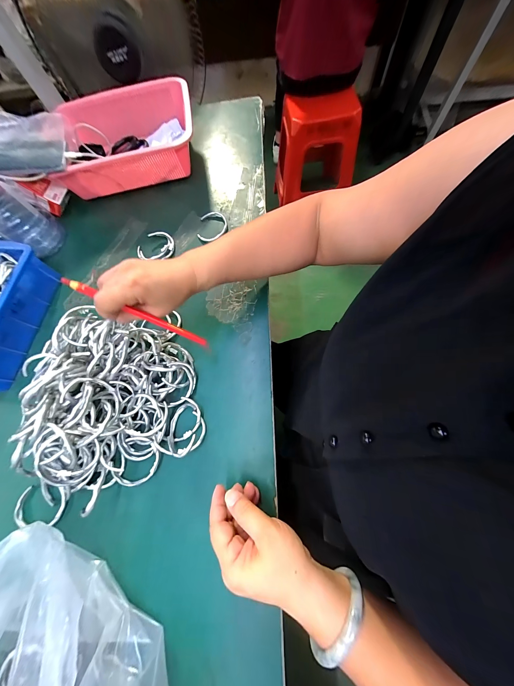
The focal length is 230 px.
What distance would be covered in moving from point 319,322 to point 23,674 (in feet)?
3.64

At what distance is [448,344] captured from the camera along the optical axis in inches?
6.19

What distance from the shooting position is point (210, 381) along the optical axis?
1.116 ft

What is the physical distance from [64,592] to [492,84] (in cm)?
304.6

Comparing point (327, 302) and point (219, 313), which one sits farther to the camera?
point (327, 302)

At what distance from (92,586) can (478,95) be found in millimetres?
2943

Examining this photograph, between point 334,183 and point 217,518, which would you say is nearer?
point 217,518

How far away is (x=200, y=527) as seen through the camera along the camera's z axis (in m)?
0.29

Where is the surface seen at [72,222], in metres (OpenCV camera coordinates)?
(-0.383, -0.250, 0.475)

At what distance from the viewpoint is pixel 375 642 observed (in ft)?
0.63

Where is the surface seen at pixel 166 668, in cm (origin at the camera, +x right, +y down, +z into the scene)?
(-9.4, 33.9, 23.9)

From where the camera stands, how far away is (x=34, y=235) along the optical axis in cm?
43.7

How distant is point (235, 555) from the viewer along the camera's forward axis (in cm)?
20.6

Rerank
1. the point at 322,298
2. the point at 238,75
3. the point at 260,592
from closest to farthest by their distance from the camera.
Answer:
1. the point at 260,592
2. the point at 322,298
3. the point at 238,75

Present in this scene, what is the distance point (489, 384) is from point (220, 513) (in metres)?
0.25

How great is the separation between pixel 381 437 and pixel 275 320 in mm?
934

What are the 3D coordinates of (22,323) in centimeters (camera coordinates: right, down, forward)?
(-38.5, -3.2, 37.7)

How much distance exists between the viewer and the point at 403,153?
4.905ft

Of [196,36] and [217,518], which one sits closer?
[217,518]

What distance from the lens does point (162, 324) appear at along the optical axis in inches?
11.38

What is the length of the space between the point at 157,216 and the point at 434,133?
1957 mm

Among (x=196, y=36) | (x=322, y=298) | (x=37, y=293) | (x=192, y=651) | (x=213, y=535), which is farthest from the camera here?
(x=322, y=298)

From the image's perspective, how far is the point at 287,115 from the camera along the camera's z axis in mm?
925
